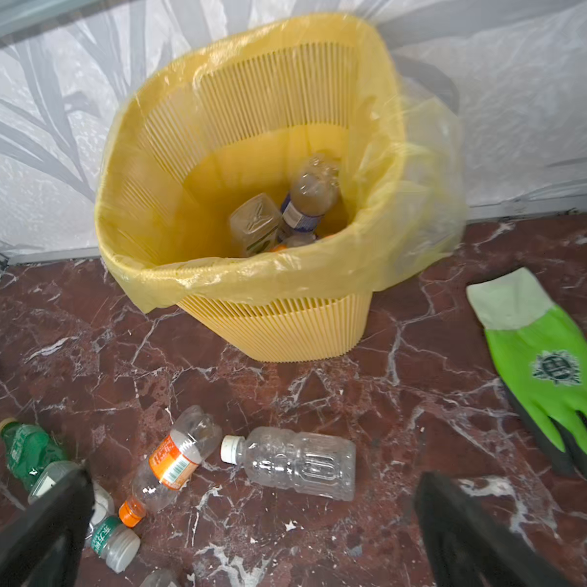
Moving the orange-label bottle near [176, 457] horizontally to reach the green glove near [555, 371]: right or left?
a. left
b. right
b.
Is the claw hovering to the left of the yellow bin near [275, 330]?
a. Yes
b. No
a.
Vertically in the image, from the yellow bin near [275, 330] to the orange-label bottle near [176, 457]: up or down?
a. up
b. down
b.
